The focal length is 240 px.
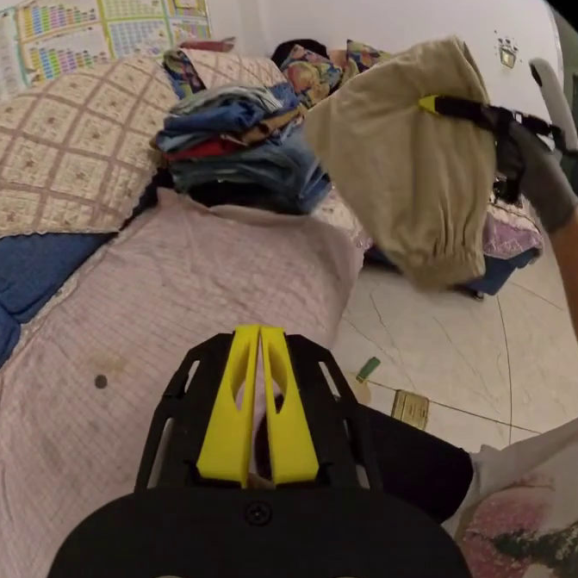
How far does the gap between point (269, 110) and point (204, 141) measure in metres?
0.228

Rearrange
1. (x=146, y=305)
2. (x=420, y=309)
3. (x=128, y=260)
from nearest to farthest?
(x=146, y=305)
(x=128, y=260)
(x=420, y=309)

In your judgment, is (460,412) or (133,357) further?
(460,412)

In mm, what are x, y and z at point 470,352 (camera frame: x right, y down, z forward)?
(1214, 365, 1319)

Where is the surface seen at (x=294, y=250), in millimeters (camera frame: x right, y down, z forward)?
(17, -121, 755)

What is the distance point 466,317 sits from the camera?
1.511 meters

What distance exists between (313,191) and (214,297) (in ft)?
1.746

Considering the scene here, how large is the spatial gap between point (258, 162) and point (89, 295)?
2.332 ft

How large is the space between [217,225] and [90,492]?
2.865 ft

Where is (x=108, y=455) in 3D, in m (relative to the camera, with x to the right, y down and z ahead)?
(-0.357, 0.319, 0.315)

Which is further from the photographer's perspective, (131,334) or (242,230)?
(242,230)

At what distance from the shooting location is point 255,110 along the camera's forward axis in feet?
1.972

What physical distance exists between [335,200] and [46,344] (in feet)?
3.886

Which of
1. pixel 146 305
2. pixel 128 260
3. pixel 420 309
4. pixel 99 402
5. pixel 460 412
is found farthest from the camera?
pixel 420 309

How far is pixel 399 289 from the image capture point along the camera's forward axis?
1.678 metres

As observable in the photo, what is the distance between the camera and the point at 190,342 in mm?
531

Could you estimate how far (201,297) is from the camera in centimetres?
62.8

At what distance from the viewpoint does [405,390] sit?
1177 mm

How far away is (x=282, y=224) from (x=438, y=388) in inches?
48.23

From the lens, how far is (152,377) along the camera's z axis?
463mm

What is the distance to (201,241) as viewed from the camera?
79.6cm

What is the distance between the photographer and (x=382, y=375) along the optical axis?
1.243 m

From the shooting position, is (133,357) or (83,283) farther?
(83,283)
